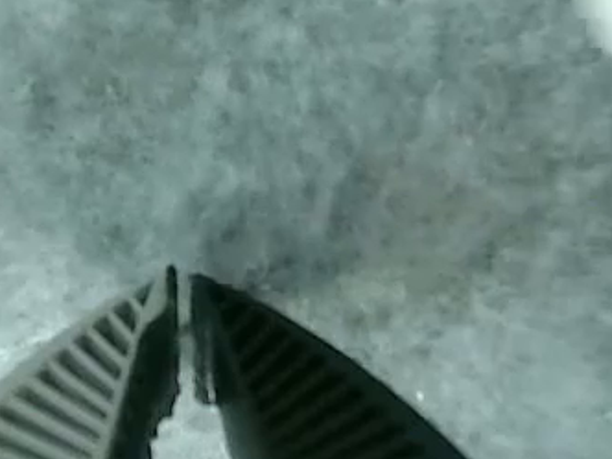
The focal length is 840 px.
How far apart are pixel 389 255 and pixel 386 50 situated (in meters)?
0.03

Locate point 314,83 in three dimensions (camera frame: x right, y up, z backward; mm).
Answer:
(1, 18, -105)

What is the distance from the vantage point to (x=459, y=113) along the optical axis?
0.346 feet

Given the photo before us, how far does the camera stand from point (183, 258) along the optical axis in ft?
0.38

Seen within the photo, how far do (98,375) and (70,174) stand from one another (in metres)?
0.03

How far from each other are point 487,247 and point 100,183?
0.05 m

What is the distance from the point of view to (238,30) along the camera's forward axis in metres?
0.10

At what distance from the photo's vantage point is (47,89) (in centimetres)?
10.6

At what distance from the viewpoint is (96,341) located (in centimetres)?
10.4

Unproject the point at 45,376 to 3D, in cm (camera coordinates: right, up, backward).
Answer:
(-3.1, -1.7, -9.9)

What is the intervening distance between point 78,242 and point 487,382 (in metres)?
0.06

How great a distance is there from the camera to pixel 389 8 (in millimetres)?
100

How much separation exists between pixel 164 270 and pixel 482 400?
1.92 inches

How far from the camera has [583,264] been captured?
0.377 feet

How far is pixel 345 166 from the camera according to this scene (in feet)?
0.36

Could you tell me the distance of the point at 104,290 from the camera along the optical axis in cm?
11.8

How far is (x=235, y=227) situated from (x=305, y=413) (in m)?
0.03

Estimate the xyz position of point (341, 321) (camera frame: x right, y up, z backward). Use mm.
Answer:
(5, -13, -118)
